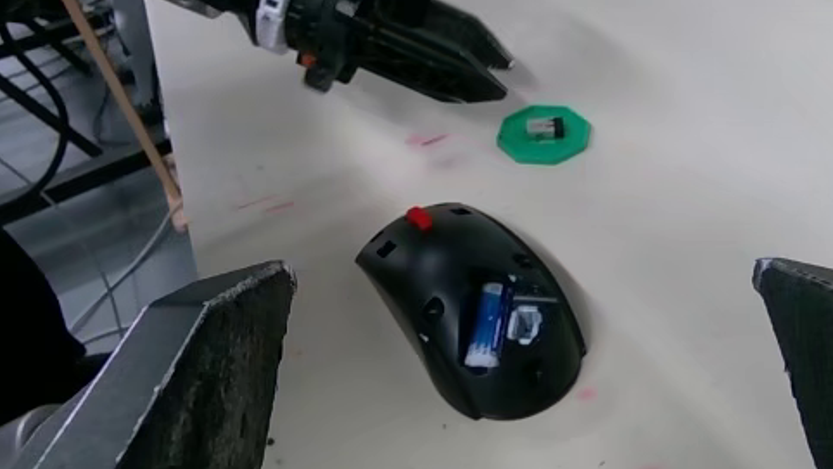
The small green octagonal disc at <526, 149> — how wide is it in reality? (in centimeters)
4.6 centimeters.
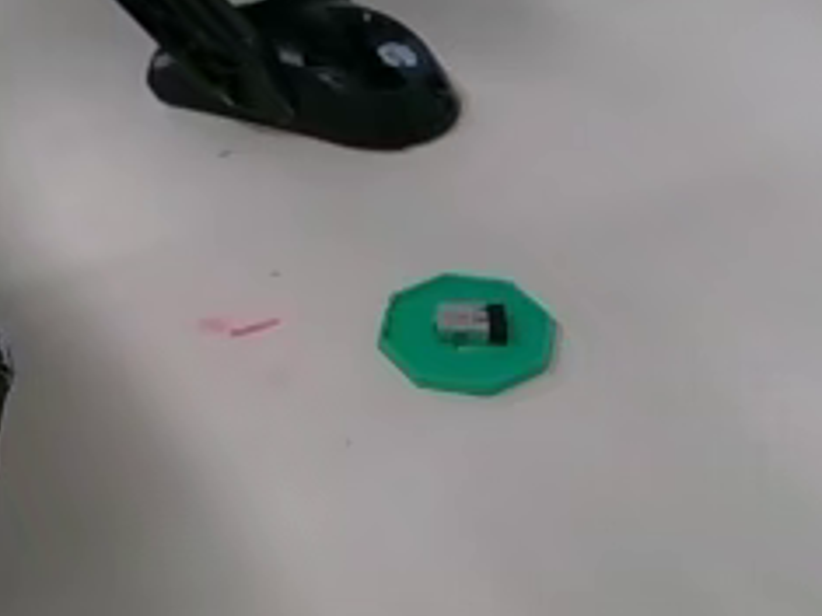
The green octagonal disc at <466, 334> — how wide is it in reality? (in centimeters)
4.8 centimeters.
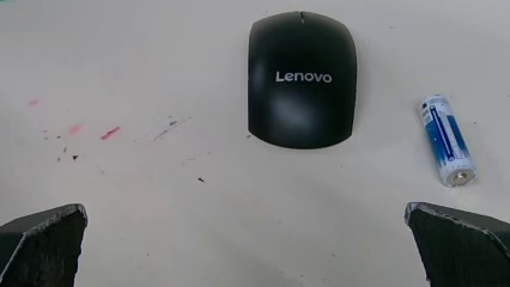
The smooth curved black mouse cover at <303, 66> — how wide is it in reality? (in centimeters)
5.3 centimeters.
